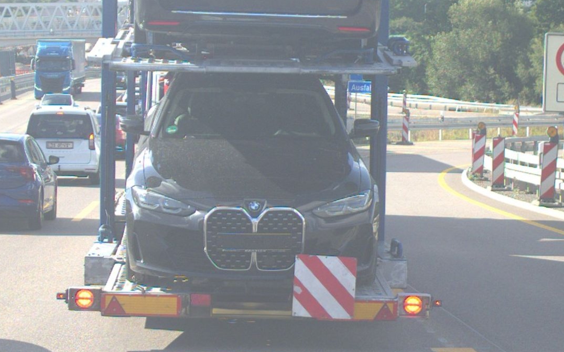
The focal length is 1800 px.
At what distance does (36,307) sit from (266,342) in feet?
11.7

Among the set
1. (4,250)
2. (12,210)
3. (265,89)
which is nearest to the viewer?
(265,89)

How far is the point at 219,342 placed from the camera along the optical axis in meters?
13.1

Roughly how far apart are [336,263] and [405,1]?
417cm

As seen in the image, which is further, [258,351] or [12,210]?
[12,210]

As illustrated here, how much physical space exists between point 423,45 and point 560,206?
2006cm

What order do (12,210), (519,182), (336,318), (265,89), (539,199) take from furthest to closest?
1. (519,182)
2. (539,199)
3. (12,210)
4. (265,89)
5. (336,318)

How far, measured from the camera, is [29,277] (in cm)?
1856

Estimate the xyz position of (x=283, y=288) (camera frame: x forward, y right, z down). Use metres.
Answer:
(13.94, 0.01, 0.87)

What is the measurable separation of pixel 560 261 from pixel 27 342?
10018mm

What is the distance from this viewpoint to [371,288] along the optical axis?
11989mm

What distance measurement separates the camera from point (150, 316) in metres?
12.4

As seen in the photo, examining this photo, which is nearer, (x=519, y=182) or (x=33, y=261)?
(x=33, y=261)

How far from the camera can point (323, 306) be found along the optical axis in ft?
40.2

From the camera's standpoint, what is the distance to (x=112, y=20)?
15644 mm

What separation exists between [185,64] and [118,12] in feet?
7.99

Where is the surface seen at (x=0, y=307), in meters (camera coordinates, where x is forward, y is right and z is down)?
(15.70, -2.47, 1.15)

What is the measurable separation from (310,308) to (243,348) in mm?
1230

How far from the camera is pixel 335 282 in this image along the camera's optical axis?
1226 centimetres

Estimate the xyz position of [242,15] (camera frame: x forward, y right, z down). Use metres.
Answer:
(12.89, -0.28, -1.14)

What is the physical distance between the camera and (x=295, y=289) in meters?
13.9

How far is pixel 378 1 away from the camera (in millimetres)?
12912

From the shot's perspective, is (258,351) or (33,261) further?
(33,261)
